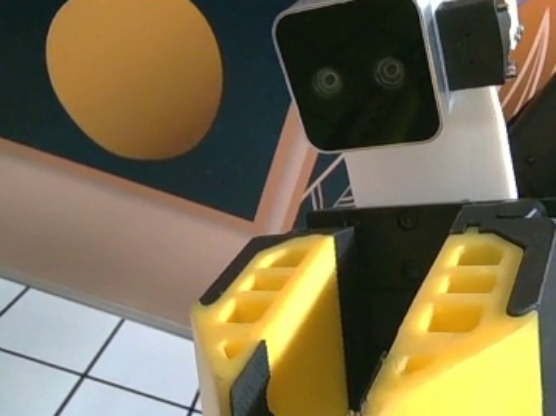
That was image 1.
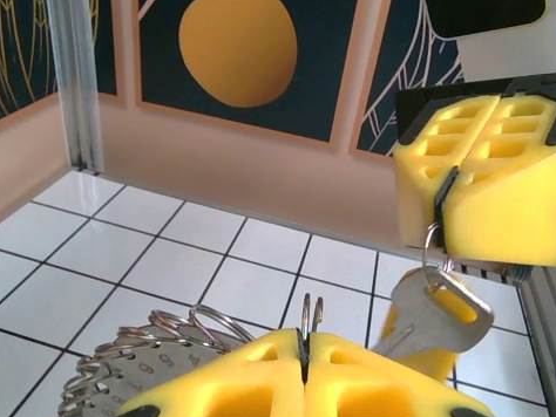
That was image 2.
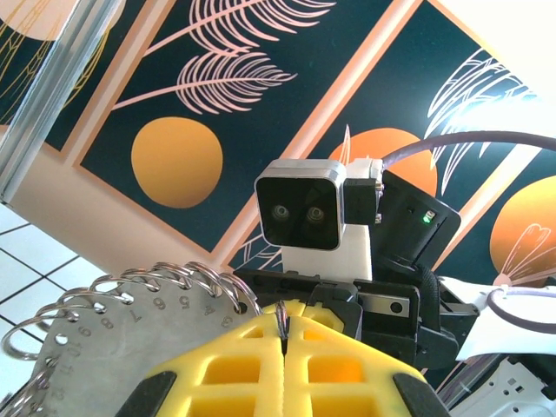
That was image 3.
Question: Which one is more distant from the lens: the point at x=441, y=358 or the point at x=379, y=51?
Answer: point at x=379, y=51

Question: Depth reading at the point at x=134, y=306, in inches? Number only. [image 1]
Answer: 29.1

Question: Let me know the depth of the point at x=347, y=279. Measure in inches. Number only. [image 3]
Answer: 7.7

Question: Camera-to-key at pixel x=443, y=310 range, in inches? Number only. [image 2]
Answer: 4.7

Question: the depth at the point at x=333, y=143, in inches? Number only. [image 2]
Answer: 27.5

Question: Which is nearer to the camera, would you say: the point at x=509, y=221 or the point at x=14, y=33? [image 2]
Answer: point at x=509, y=221

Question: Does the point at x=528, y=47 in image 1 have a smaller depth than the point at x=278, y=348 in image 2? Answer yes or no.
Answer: No.

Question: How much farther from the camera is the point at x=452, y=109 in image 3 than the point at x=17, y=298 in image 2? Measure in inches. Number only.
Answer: 3.9

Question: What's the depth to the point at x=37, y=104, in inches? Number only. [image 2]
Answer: 27.2

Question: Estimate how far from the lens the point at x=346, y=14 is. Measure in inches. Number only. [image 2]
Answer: 23.5

